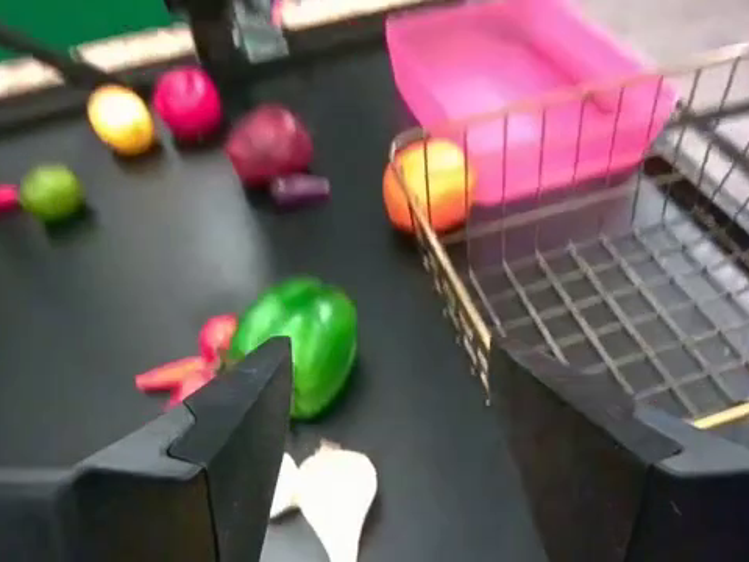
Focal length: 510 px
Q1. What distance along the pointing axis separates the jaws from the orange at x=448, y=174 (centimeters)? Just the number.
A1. 29.3

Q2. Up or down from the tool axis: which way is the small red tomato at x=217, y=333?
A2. down

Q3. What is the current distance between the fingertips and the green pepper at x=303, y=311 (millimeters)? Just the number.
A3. 201

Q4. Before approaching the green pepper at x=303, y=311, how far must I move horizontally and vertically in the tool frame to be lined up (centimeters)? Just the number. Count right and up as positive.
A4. (-4.2, -7.1)

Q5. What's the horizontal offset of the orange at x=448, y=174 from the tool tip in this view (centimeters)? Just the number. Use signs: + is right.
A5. 6.0

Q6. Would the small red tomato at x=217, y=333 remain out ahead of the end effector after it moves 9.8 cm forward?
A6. Yes.

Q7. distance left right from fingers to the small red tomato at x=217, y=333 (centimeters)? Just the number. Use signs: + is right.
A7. -10.7

